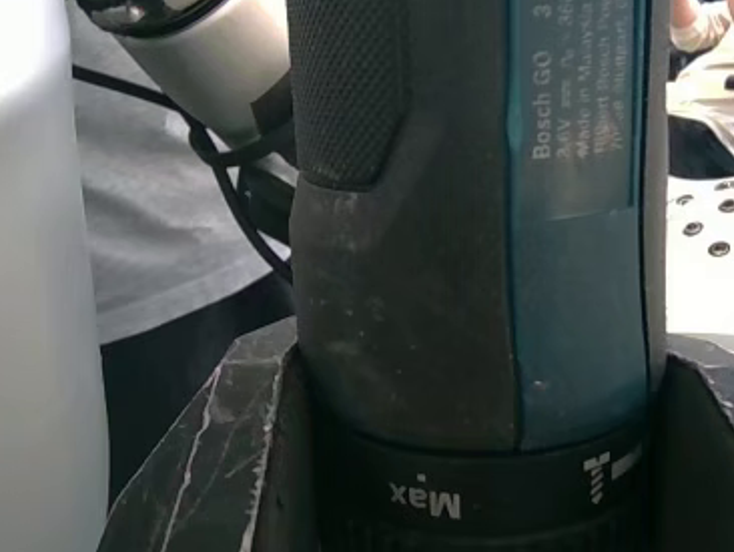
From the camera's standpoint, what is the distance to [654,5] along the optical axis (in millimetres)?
62

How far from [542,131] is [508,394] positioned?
23 millimetres

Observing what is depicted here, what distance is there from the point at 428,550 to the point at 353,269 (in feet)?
0.096

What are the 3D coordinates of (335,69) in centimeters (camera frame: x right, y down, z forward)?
(-0.2, -1.7, 6.6)

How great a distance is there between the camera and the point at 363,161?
6.7 centimetres

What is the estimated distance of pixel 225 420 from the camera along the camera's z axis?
0.230 feet

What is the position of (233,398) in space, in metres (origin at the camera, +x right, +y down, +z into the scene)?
(-0.012, 0.011, 0.073)

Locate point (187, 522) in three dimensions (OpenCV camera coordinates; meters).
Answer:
(-0.014, 0.019, 0.062)

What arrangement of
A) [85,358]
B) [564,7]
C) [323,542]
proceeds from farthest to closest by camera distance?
[85,358]
[323,542]
[564,7]

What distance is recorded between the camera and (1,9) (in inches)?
5.78

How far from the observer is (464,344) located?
0.069 metres

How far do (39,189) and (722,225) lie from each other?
0.157m

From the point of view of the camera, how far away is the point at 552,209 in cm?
6.5

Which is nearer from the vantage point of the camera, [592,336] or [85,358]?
[592,336]

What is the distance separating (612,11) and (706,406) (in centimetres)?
3.6

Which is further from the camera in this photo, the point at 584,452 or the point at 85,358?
the point at 85,358

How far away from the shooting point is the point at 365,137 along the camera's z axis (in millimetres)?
66

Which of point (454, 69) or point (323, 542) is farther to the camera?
point (323, 542)

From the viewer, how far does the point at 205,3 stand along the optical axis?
24.4 cm

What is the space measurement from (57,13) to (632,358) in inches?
5.64

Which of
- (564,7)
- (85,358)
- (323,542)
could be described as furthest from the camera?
(85,358)

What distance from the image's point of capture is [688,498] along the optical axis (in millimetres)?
73

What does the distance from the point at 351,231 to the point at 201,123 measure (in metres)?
0.230
